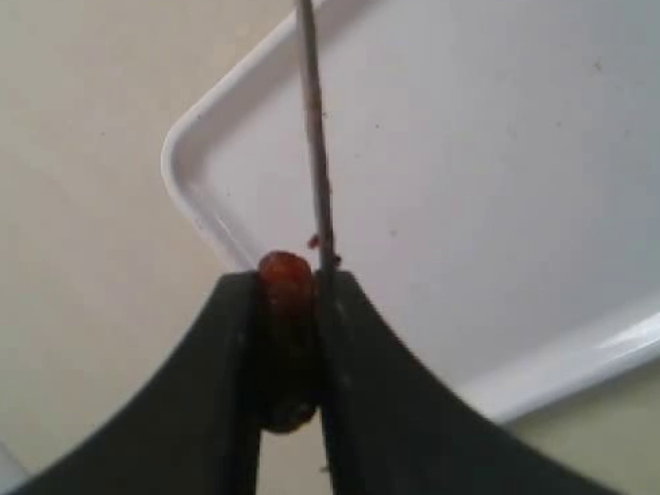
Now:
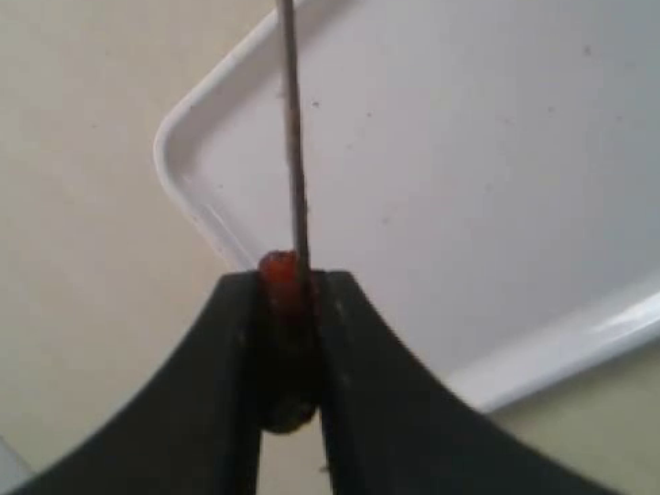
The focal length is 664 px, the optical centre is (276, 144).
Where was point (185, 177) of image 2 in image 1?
[192, 185]
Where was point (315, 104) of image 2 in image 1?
[323, 114]
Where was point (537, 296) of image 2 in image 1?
[542, 311]
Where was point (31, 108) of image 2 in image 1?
[40, 114]
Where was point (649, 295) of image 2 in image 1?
[655, 312]
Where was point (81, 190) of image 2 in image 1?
[88, 195]
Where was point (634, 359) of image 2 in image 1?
[639, 376]
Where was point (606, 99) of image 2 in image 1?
[614, 114]
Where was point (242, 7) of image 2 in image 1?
[253, 17]
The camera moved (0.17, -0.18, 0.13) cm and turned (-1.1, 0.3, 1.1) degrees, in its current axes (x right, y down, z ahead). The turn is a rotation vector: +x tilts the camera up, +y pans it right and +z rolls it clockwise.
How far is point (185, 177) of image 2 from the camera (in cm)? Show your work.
Match in image 1: (192, 185)
Lens distortion: small
Corrected for the turn = (192, 185) rotated by (1.1, -0.3, -1.1) degrees = (189, 174)
Parallax in x = 189 - 185 = 4 px, too small to triangulate
Depth ≈ 32.8 cm
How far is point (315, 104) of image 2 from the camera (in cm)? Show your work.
Match in image 1: (323, 114)
Lens distortion: small
Corrected for the turn = (323, 114) rotated by (1.1, -0.3, -1.1) degrees = (319, 100)
Parallax in x = 319 - 315 = 4 px, too small to triangulate
Depth ≈ 29.2 cm
